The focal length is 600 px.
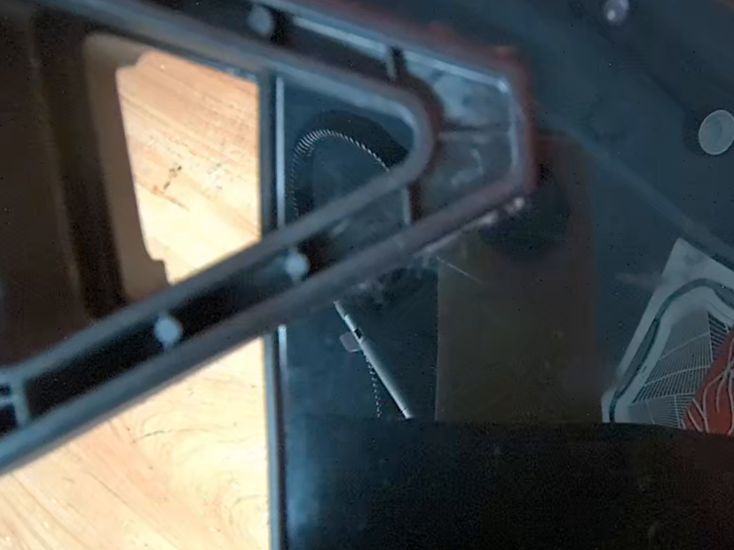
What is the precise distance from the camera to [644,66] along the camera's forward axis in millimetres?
75

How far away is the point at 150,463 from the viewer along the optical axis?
0.910 feet

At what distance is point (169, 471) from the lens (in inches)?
10.70

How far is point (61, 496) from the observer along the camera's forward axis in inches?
11.94

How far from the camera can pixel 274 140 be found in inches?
3.46

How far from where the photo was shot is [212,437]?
0.856ft
